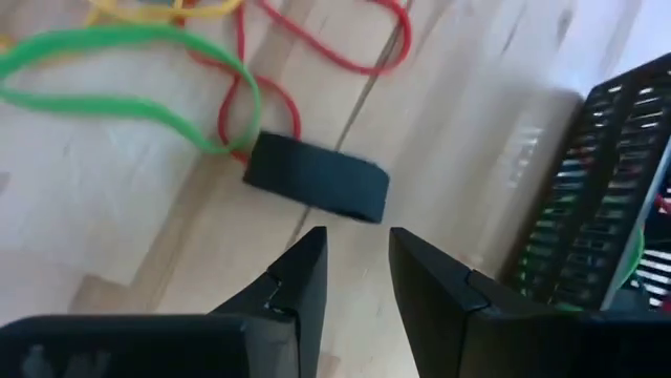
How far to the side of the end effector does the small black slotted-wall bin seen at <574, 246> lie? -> Right: 9.0 cm
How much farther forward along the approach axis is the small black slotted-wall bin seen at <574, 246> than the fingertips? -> Roughly 2.9 cm
